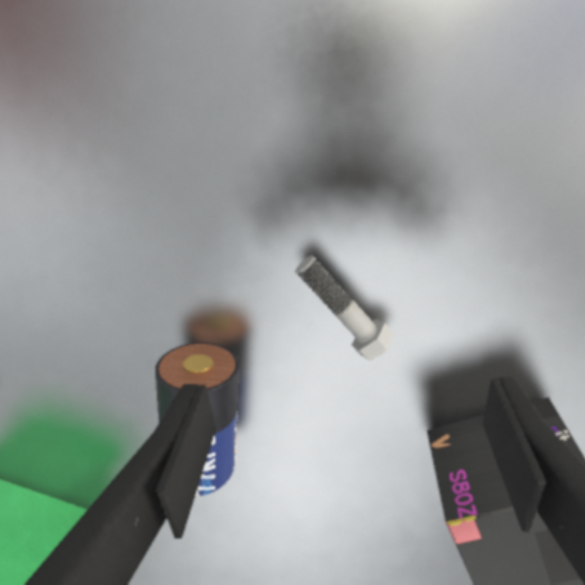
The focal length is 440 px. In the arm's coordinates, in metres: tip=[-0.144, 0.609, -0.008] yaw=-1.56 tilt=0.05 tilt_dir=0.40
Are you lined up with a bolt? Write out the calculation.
Bolt: pixel (346, 310)
Going straight down, the gripper lands at: (349, 287)
Offset right in the image ≈ -0.002 m
Offset up in the image ≈ -0.004 m
Image right, in the arm's axes = (cos(yaw), sin(yaw)) = (cos(-1.56), sin(-1.56)) = (0.011, -1.000)
Image up, in the arm's axes = (-sin(yaw), cos(yaw)) = (1.000, 0.011)
Move = offset right × image right + offset up × image up = -0.002 × (0.011, -1.000) + (-0.004) × (1.000, 0.011) = (-0.004, 0.002) m
Target = tip + move = (-0.144, 0.609) + (-0.004, 0.002) = (-0.148, 0.611) m
Distance to move = √((-0.004)² + 0.002²) = 0.004 m
Lined up (within 0.02 m)? 0.004 < 0.02, so yes
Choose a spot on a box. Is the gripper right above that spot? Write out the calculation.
Box: pixel (490, 508)
Going straight down, the gripper lands at: (349, 287)
Offset right in the image ≈ 0.054 m
Offset up in the image ≈ -0.074 m
Image right, in the arm's axes = (cos(yaw), sin(yaw)) = (cos(-1.56), sin(-1.56)) = (0.011, -1.000)
Image up, in the arm's axes = (-sin(yaw), cos(yaw)) = (1.000, 0.011)
Move = offset right × image right + offset up × image up = 0.054 × (0.011, -1.000) + (-0.074) × (1.000, 0.011) = (-0.073, -0.055) m
Target = tip + move = (-0.144, 0.609) + (-0.073, -0.055) = (-0.217, 0.554) m
Distance to move = √((-0.073)² + (-0.055)²) = 0.091 m
Lined up (within 0.02 m)? 0.091 ≥ 0.02, so no
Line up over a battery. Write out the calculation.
Battery: pixel (223, 398)
Going straight down, the gripper lands at: (349, 287)
Offset right in the image ≈ -0.051 m
Offset up in the image ≈ -0.035 m
Image right, in the arm's axes = (cos(yaw), sin(yaw)) = (cos(-1.56), sin(-1.56)) = (0.011, -1.000)
Image up, in the arm's axes = (-sin(yaw), cos(yaw)) = (1.000, 0.011)
Move = offset right × image right + offset up × image up = -0.051 × (0.011, -1.000) + (-0.035) × (1.000, 0.011) = (-0.036, 0.051) m
Target = tip + move = (-0.144, 0.609) + (-0.036, 0.051) = (-0.180, 0.660) m
Distance to move = √((-0.036)² + 0.051²) = 0.062 m
Lined up before moving (within 0.02 m)? 0.062 ≥ 0.02, so no
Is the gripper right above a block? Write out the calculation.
Block: pixel (3, 530)
Going straight down, the gripper lands at: (349, 287)
Offset right in the image ≈ -0.177 m
Offset up in the image ≈ -0.123 m
Image right, in the arm's axes = (cos(yaw), sin(yaw)) = (cos(-1.56), sin(-1.56)) = (0.011, -1.000)
Image up, in the arm's axes = (-sin(yaw), cos(yaw)) = (1.000, 0.011)
Move = offset right × image right + offset up × image up = -0.177 × (0.011, -1.000) + (-0.123) × (1.000, 0.011) = (-0.125, 0.176) m
Target = tip + move = (-0.144, 0.609) + (-0.125, 0.176) = (-0.269, 0.785) m
Distance to move = √((-0.125)² + 0.176²) = 0.216 m
Lined up (within 0.02 m)? 0.216 ≥ 0.02, so no
